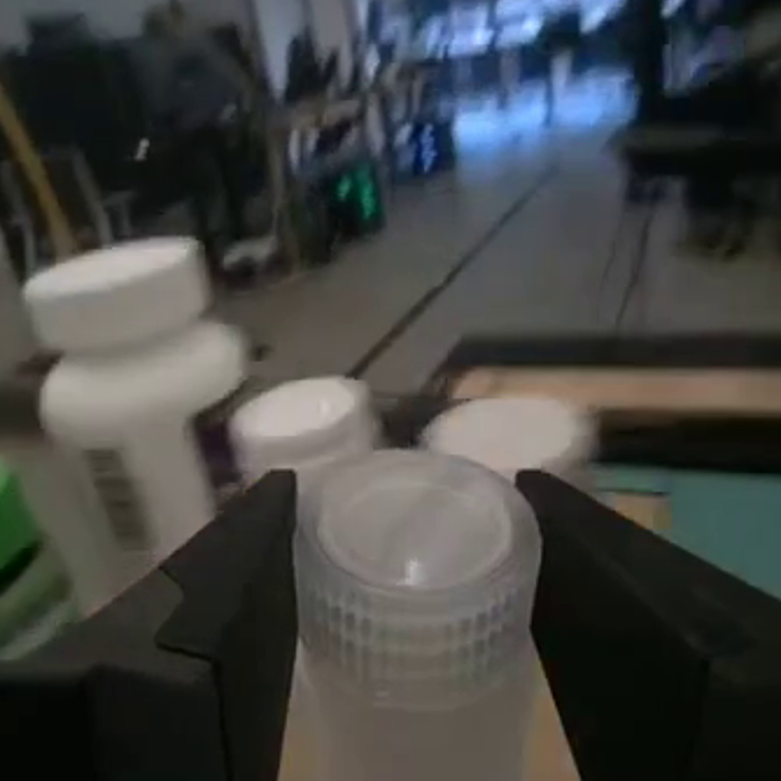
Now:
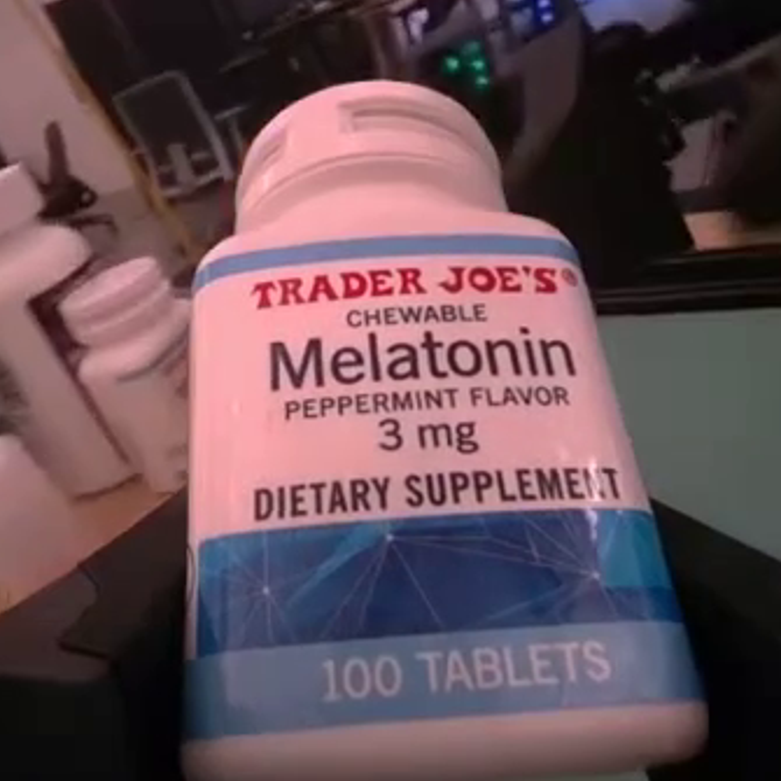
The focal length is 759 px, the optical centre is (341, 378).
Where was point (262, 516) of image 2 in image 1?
moved
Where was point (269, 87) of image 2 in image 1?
[160, 179]
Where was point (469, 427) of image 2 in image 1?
out of view
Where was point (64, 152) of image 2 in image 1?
out of view
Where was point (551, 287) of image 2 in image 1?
moved
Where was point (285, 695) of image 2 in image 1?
moved
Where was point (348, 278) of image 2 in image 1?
out of view
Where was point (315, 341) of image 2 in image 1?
out of view
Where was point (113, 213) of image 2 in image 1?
out of view
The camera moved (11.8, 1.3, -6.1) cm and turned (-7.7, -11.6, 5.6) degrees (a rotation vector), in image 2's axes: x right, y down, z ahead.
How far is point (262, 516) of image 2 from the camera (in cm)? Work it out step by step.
Match in image 1: it moved, so can't triangulate
Depth by eye ≈ 6.9 cm
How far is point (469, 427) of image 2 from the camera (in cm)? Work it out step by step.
Match in image 1: out of view, so can't triangulate
Depth by eye ≈ 7.2 cm
